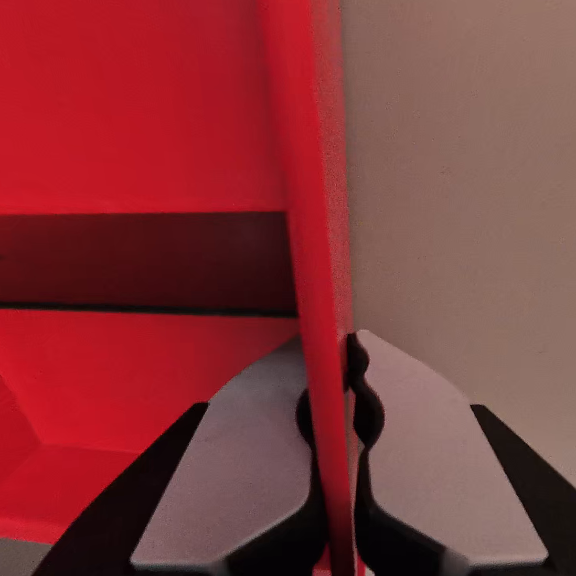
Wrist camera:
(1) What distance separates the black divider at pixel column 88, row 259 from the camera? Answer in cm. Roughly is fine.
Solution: About 14 centimeters
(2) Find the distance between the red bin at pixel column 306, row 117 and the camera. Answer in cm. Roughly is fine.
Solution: About 6 centimeters
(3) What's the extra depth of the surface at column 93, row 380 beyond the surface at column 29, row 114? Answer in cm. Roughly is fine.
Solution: About 5 centimeters
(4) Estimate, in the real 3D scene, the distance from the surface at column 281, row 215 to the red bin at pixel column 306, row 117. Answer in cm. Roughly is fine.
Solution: About 9 centimeters
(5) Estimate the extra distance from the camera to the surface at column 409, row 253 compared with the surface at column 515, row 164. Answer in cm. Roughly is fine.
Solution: About 2 centimeters
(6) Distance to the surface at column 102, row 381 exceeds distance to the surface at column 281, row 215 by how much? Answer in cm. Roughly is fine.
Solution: About 6 centimeters
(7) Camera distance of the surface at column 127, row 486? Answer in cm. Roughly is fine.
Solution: About 8 centimeters
